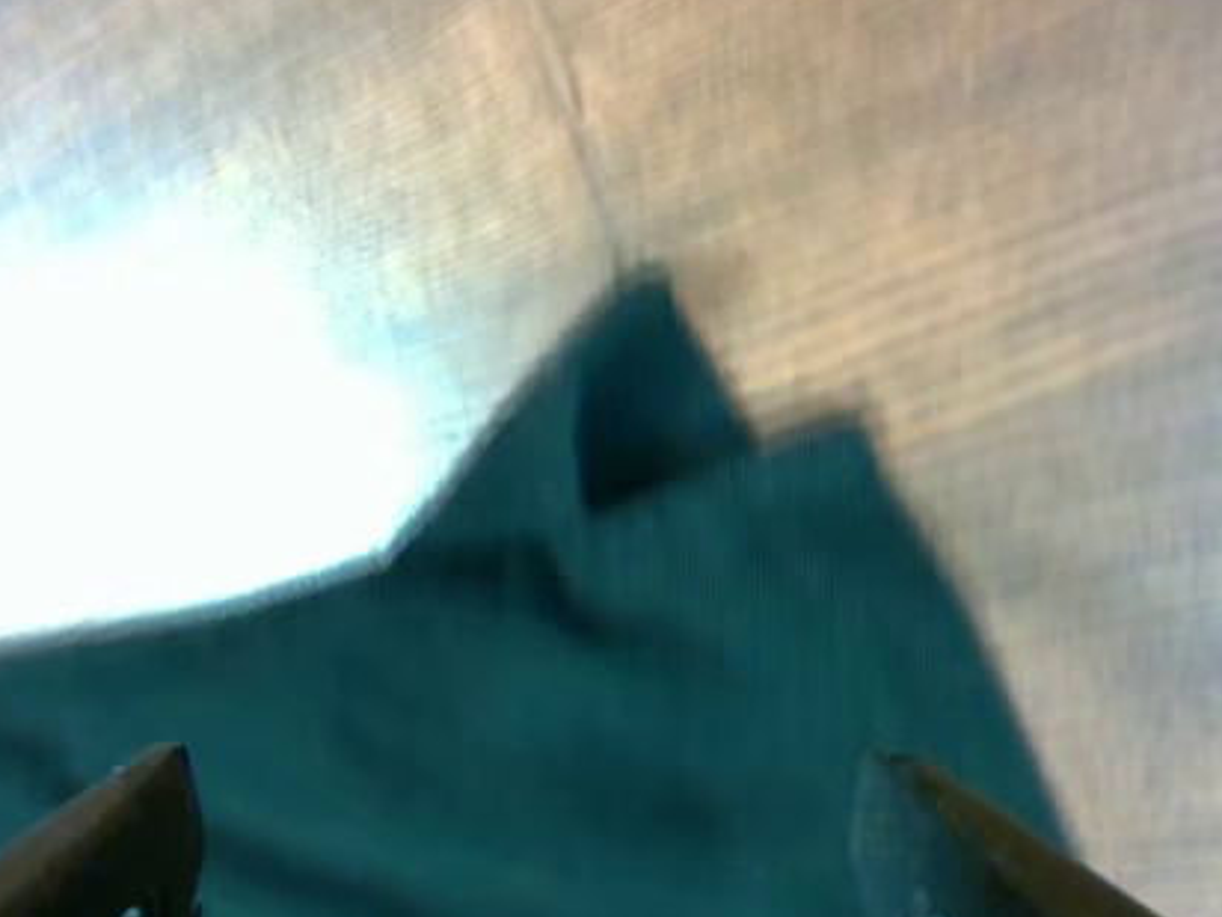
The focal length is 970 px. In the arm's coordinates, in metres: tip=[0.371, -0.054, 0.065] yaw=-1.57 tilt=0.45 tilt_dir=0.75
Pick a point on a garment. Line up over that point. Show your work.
Garment: at (535, 737)
Where the gripper would land: (688, 601)
Gap right in the picture ≈ -0.029 m
Gap up in the picture ≈ -0.029 m
Picture right, in the arm's axes = (cos(yaw), sin(yaw)) = (cos(-1.57), sin(-1.57)) = (0.001, -1.000)
Picture up, in the arm's axes = (-sin(yaw), cos(yaw)) = (1.000, 0.001)
Move = gap right × picture right + gap up × picture up = -0.029 × (0.001, -1.000) + (-0.029) × (1.000, 0.001) = (-0.029, 0.029) m
Target = tip + move = (0.371, -0.054) + (-0.029, 0.029) = (0.342, -0.025) m
Length of the move = √((-0.029)² + 0.029²) = 0.041 m
Lined up before moving (within 0.02 m)? 0.041 ≥ 0.02, so no
